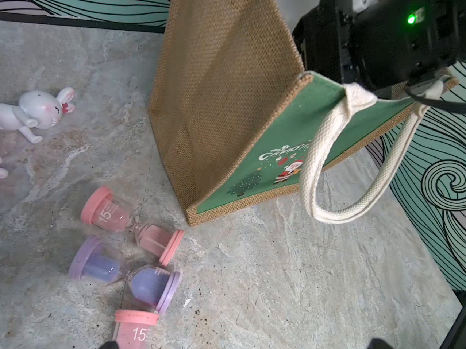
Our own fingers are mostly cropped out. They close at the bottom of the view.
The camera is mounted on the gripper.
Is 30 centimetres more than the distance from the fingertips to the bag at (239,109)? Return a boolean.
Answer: True
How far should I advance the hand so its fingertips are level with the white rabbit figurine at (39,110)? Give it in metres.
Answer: 0.224 metres.
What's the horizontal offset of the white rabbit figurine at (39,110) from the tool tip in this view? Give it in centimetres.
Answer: 22.2 centimetres to the left.
